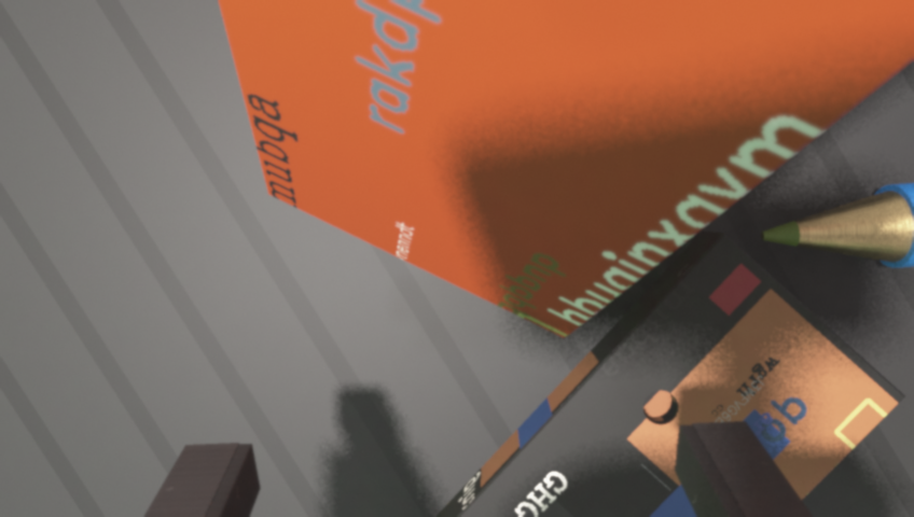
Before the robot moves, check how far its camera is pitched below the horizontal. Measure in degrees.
about 85°
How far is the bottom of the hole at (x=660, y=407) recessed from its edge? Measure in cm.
about 0.6 centimetres
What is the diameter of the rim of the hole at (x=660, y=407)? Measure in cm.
about 0.8 centimetres
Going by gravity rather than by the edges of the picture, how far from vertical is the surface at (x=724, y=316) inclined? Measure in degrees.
about 90°
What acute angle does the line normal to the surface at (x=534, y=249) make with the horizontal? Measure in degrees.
about 27°
